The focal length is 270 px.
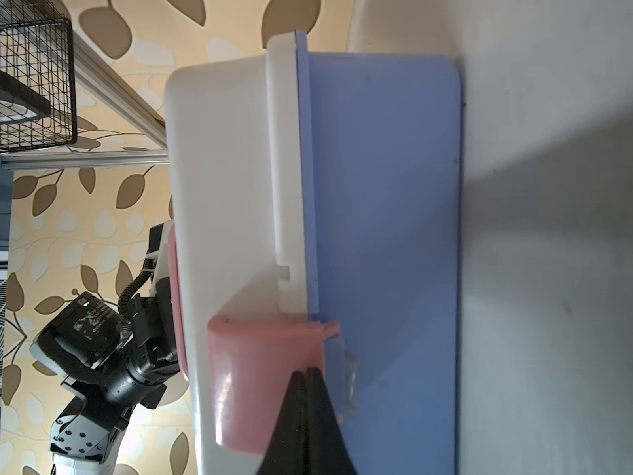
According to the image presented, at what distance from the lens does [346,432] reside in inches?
4.61

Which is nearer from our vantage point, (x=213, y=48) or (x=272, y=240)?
(x=272, y=240)

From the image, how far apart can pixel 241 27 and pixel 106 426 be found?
493 millimetres

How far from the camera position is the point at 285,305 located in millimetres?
106

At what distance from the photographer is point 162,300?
253 millimetres

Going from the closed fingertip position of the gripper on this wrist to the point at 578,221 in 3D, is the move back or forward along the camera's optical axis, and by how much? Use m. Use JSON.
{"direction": "back", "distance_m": 0.025}

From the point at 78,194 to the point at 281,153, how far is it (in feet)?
3.218

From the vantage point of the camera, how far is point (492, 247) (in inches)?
4.02

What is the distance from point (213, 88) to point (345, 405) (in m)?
0.128

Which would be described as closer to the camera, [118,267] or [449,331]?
[449,331]

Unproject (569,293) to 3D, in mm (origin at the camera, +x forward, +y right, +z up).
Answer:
(75, 68, -14)

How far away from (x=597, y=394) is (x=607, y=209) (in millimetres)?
43

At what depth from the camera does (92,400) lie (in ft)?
0.931

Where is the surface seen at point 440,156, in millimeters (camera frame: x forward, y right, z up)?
(112, 51, 32)

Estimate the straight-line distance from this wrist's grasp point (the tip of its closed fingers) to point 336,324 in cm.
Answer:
2.3

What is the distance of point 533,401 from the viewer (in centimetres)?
8.9

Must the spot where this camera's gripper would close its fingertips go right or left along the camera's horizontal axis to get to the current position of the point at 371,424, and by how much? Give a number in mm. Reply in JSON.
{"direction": "right", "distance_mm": 29}

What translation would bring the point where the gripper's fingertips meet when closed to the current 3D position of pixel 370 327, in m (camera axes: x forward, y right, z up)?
(0.020, 0.028, 0.012)

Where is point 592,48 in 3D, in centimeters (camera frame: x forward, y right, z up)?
(6.3, 6.4, 4.1)

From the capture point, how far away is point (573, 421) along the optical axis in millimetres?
76

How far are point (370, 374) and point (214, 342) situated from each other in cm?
6.7

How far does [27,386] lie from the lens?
722 mm

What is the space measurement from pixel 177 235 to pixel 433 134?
0.377 ft

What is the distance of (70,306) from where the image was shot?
0.881ft

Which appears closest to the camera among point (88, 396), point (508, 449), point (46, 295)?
point (508, 449)

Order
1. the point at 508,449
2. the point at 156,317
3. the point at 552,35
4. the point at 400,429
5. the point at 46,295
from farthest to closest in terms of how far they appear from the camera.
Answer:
1. the point at 46,295
2. the point at 156,317
3. the point at 400,429
4. the point at 508,449
5. the point at 552,35

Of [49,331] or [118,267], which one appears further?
[118,267]
